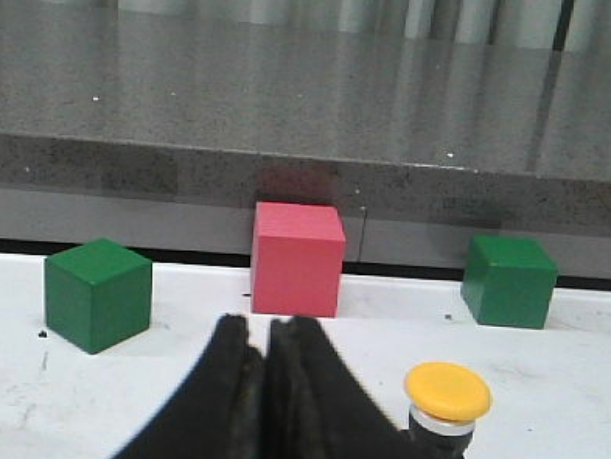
Operator: How far does the camera sit from the point at [521, 310]?
(A) 82.8 centimeters (B) 54.7 centimeters
Robot: B
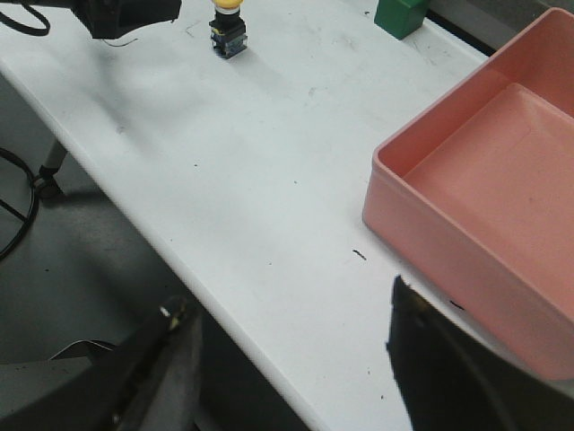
Operator: How far does the camera sit from the point at [495, 216]?
(A) 83.3 centimeters (B) 45.1 centimeters
Robot: B
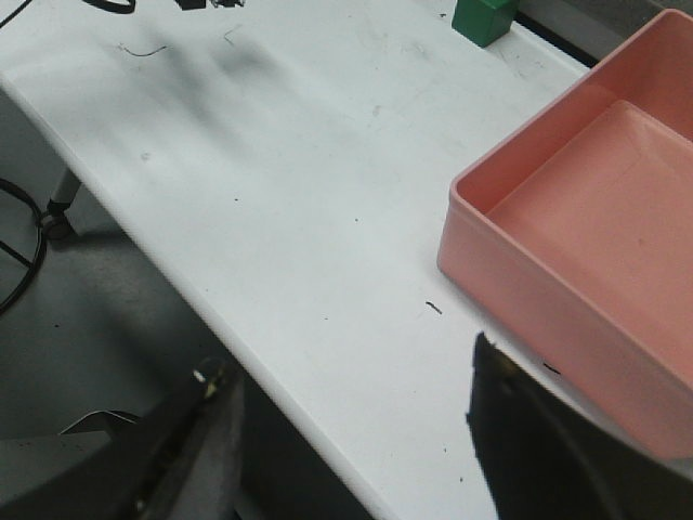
Operator: How far does the camera sit from the point at [344, 76]?
(A) 91.1 centimeters (B) 55.4 centimeters (C) 33.7 centimeters
Robot: B
